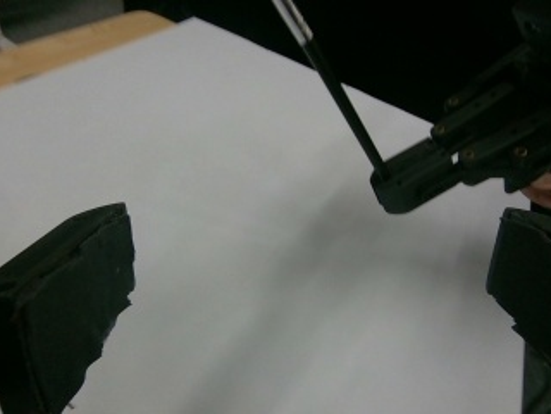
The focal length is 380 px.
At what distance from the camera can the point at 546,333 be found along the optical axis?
7.4cm

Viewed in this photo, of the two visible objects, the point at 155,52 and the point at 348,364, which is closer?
the point at 348,364

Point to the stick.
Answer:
(333, 81)

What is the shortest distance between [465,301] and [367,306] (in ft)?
0.282

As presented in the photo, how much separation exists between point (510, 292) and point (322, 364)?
17.4cm

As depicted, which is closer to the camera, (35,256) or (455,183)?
(35,256)

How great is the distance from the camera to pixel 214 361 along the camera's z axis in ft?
0.733

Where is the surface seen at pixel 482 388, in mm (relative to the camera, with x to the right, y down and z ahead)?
(138, 121, 246)

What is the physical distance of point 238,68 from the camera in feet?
1.552

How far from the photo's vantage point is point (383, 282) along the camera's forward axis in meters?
0.290

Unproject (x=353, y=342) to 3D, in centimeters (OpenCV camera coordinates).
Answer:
(5.3, 9.1, 25.0)

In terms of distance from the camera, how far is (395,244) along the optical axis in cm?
32.0

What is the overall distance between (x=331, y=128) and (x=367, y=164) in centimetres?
6.4

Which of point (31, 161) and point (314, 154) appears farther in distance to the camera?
point (314, 154)

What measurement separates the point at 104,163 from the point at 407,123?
0.346 m

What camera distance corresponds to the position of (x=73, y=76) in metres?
0.391

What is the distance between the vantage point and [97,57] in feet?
1.394

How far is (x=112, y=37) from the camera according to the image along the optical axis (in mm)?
505
